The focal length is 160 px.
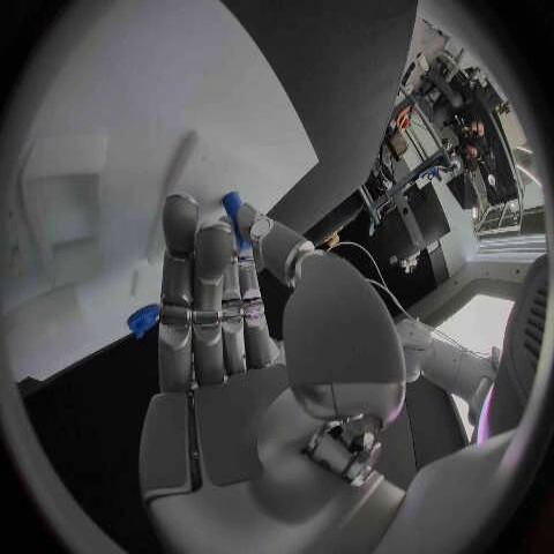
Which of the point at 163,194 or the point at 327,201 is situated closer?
the point at 163,194

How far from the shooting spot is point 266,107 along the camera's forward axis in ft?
0.257

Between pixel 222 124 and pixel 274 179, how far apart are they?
0.094 meters

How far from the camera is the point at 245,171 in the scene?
0.120 metres

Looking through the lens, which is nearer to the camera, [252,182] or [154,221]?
[154,221]

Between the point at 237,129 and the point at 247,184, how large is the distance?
0.183 ft

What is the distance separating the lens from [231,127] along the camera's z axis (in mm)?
78

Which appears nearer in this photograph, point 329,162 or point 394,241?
point 329,162

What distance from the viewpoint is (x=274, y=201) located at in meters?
0.207

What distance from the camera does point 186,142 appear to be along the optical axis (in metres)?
0.067

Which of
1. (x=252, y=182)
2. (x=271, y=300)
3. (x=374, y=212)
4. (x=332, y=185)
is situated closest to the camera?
(x=252, y=182)

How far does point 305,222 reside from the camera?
45.8cm

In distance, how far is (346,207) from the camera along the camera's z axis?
1.156 meters

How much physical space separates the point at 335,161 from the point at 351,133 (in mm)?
51

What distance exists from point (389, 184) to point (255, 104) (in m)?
1.657

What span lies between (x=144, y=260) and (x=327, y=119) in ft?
0.697

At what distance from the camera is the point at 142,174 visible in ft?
0.203

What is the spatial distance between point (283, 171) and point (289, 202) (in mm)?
98

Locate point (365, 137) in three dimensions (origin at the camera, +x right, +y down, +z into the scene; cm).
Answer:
(15.0, -17.8, 18.5)

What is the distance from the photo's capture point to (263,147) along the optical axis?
0.358ft

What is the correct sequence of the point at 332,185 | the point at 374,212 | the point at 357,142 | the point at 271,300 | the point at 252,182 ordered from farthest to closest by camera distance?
the point at 271,300, the point at 374,212, the point at 332,185, the point at 357,142, the point at 252,182

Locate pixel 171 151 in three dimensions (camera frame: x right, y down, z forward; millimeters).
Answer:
(-56, -56, 65)

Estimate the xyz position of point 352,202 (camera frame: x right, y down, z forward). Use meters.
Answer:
(0.658, -0.481, 1.116)
